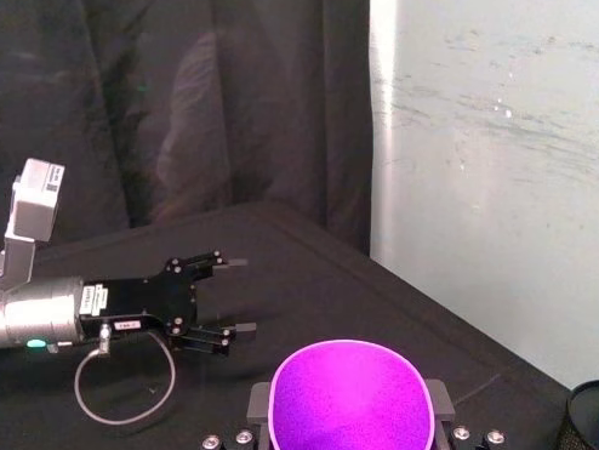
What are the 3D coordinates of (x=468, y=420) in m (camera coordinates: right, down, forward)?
(0.158, 0.182, 0.431)

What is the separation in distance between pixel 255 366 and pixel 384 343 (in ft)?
0.489

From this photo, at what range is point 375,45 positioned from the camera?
1006 millimetres

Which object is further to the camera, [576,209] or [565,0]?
[576,209]

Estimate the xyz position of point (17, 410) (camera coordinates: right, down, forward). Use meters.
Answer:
(-0.276, 0.182, 0.464)

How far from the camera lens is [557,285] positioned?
75.0 centimetres

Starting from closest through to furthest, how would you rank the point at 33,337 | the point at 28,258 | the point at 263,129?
1. the point at 28,258
2. the point at 33,337
3. the point at 263,129

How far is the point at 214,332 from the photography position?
0.414 meters

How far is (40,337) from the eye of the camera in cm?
39.9

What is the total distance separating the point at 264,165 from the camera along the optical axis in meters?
0.922

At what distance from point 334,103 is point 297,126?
85mm

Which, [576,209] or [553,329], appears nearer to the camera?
[576,209]

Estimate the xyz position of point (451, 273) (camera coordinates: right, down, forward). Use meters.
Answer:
(0.314, 0.101, 0.972)

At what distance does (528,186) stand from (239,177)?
0.506 meters

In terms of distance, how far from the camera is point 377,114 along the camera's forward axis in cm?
105.5

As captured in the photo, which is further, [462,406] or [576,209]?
[576,209]

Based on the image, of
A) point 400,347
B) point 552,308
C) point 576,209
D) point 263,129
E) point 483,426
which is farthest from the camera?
point 263,129

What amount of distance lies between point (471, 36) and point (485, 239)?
1.155 feet

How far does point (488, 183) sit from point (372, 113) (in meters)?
0.325

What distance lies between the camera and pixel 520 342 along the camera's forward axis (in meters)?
0.844

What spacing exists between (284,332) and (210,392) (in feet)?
0.393

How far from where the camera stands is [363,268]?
69.1 centimetres

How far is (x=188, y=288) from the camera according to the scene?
1.449ft
